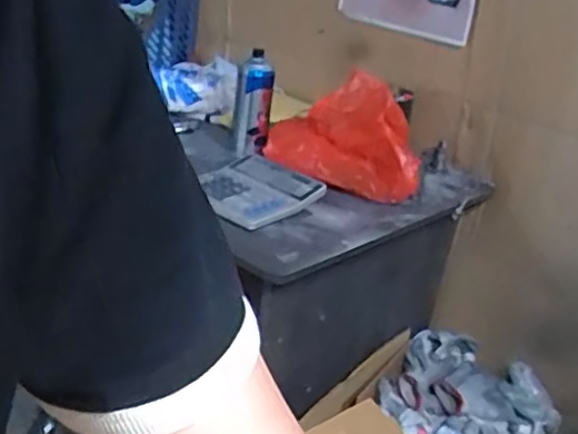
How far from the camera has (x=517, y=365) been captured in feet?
4.48

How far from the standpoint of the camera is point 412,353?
1414 millimetres

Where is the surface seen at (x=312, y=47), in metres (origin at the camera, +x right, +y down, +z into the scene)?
(0.057, -0.406, 1.635)

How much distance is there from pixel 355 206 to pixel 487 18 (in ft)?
1.86

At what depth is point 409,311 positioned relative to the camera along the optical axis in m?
1.37

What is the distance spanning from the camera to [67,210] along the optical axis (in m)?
0.21

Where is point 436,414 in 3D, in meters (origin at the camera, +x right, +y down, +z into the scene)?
(0.276, 0.370, 1.279)

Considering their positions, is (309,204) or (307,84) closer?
(309,204)

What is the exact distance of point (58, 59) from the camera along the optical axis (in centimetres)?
20.9

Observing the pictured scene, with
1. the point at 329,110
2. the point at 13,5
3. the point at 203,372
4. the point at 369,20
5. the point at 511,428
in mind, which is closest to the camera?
the point at 13,5

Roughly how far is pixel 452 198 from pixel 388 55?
1.546ft

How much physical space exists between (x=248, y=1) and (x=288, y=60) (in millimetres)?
210

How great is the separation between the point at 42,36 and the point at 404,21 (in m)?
1.37

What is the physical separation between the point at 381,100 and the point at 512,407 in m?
0.64

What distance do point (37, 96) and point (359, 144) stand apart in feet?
3.49

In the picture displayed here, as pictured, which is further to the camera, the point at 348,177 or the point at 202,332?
the point at 348,177

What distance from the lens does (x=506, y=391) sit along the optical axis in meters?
1.35

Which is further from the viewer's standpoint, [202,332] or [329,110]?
[329,110]

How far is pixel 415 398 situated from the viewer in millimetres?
1318

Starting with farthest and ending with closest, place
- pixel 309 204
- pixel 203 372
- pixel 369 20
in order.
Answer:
pixel 369 20 → pixel 309 204 → pixel 203 372

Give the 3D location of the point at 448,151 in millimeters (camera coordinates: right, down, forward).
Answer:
(342, -139, 1461)

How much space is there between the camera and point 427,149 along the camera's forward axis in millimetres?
1498

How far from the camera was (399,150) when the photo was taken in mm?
1160
